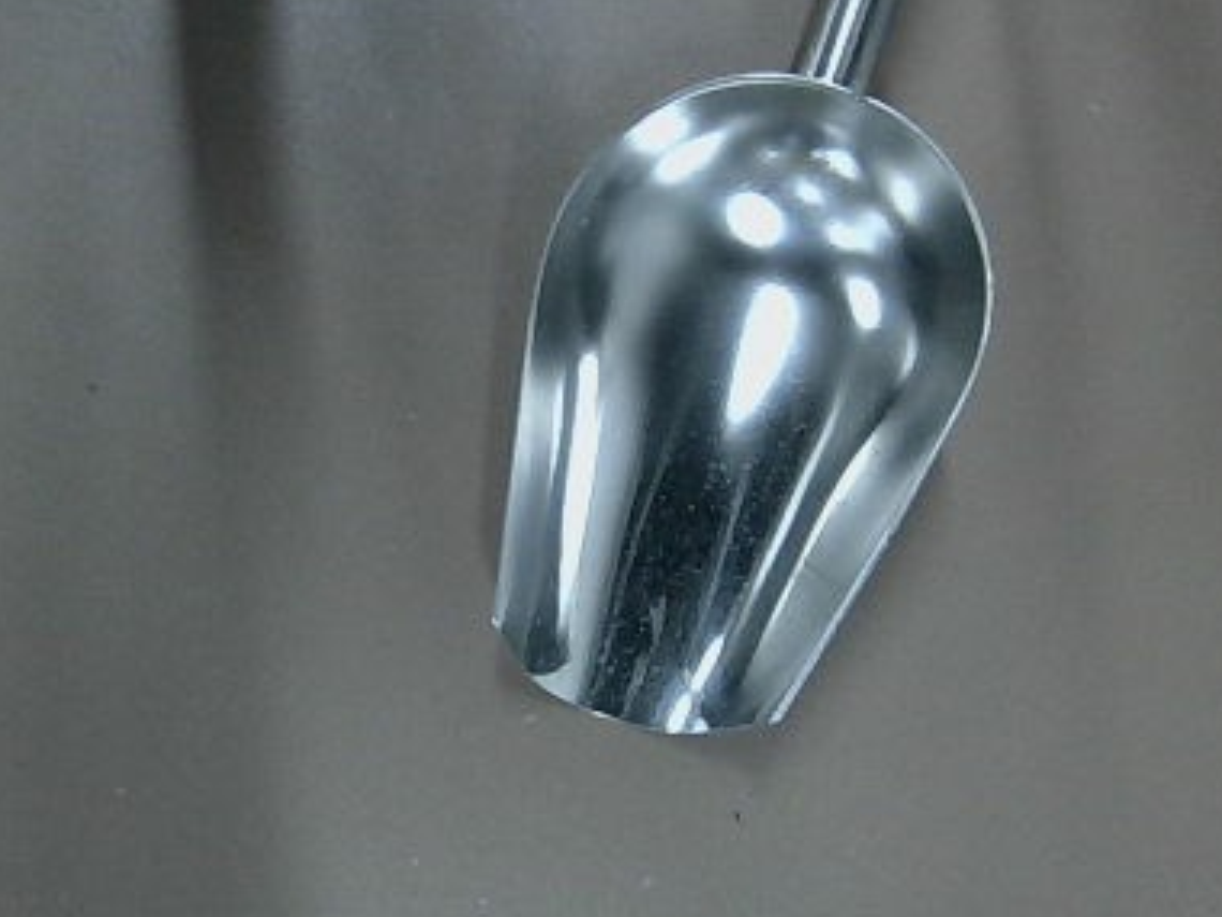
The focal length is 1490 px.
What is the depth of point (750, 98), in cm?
31.5
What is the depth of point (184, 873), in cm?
35.2
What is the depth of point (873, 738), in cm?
35.5
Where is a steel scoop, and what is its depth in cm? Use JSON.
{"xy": [754, 410], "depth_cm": 32.5}
